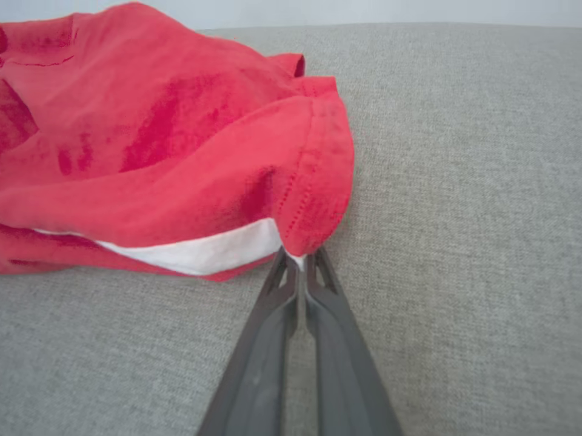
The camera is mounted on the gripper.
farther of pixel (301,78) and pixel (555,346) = Pixel (301,78).
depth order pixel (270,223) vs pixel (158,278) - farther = Pixel (158,278).
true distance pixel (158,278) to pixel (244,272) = 3.6 cm.
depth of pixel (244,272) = 12.1 cm.
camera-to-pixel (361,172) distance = 14.0 cm.
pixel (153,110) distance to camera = 12.9 cm.
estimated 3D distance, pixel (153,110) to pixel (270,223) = 7.7 cm.
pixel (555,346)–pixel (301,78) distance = 16.3 cm.
